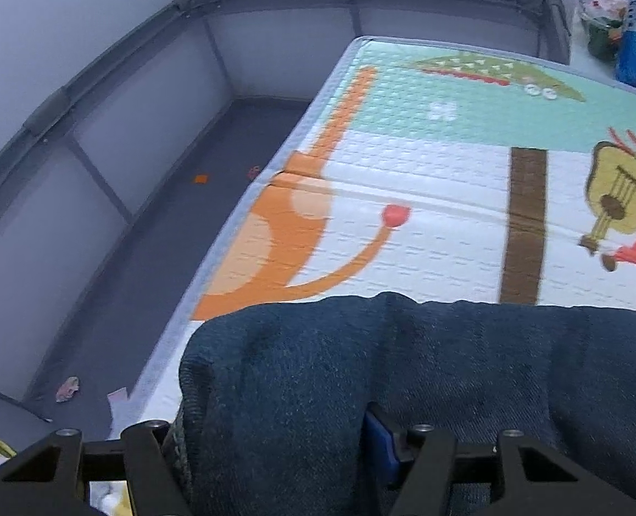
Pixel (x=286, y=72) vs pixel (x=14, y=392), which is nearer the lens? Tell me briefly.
Pixel (x=14, y=392) is nearer the lens.
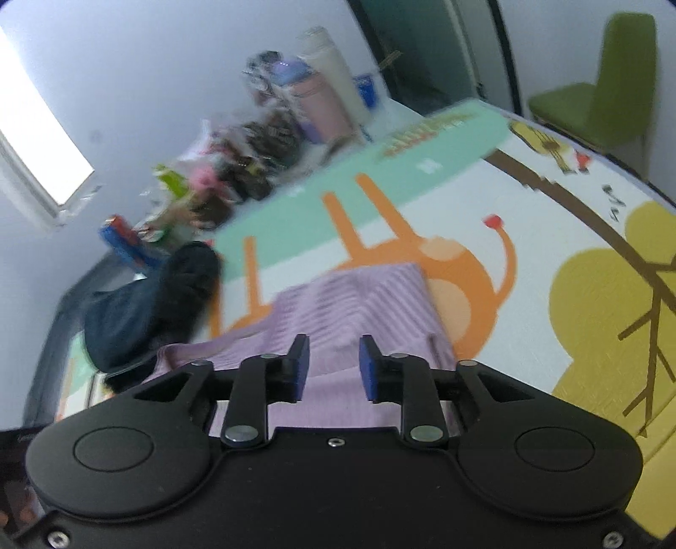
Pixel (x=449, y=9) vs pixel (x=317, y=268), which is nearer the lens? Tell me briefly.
Pixel (x=317, y=268) is nearer the lens.
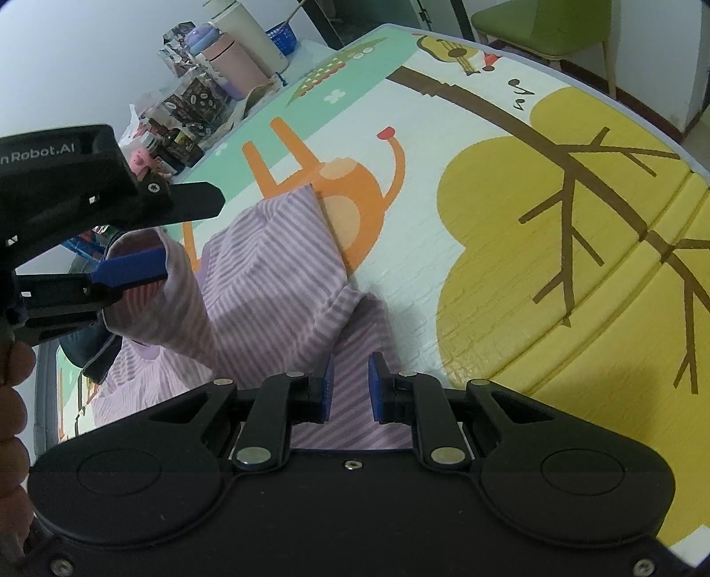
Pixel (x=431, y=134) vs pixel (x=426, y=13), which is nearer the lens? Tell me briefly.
Pixel (x=431, y=134) is nearer the lens.
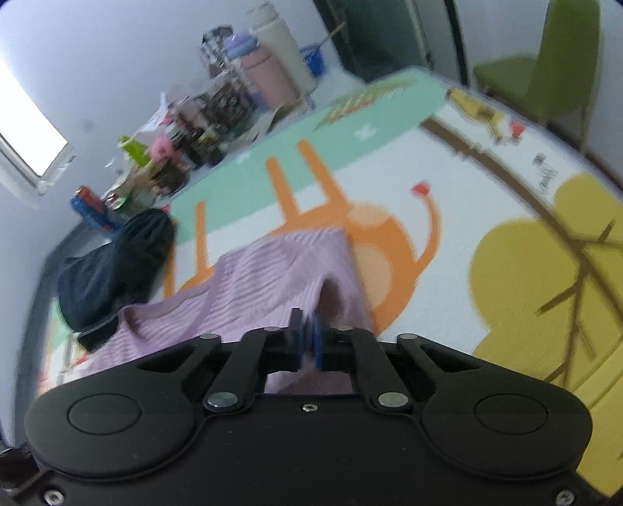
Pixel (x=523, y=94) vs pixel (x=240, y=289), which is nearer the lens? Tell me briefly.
Pixel (x=240, y=289) is nearer the lens.
